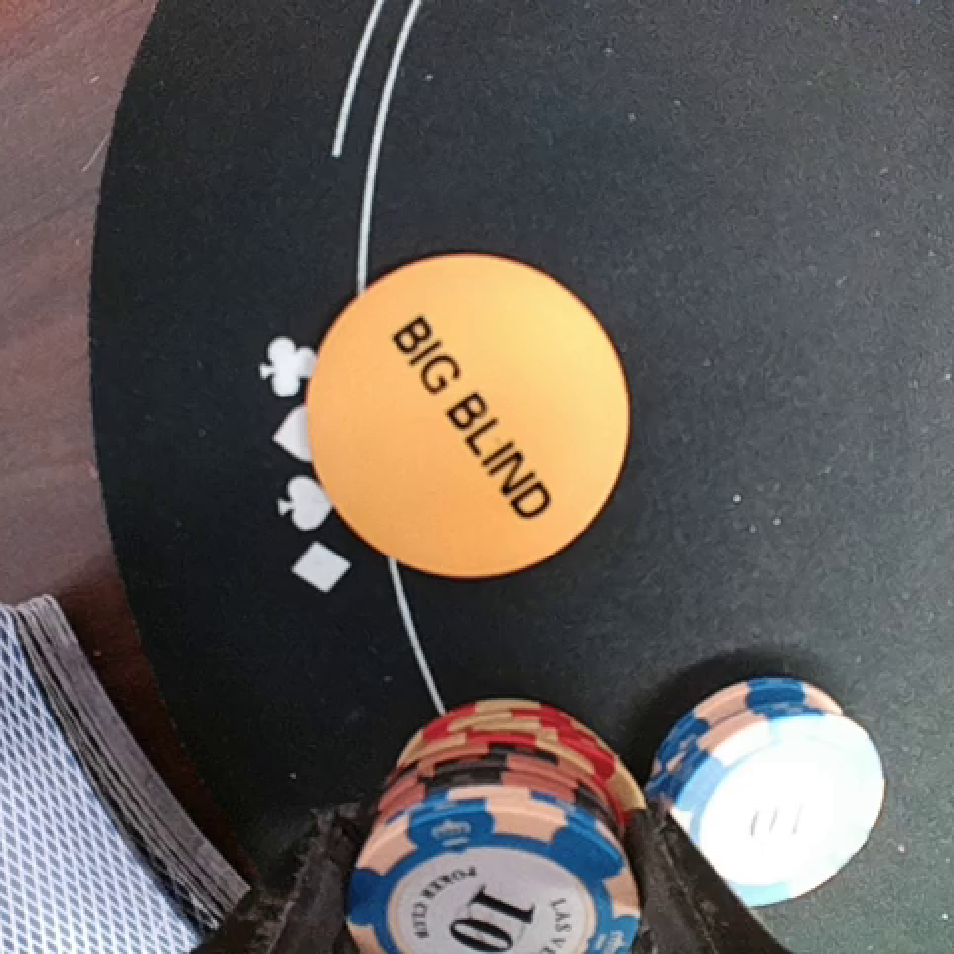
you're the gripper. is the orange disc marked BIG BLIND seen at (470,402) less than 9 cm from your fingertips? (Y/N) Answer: Y
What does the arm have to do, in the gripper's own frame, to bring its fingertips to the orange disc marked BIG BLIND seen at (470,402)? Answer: 0.4 cm to the left, then 5.8 cm up, then 3.2 cm forward
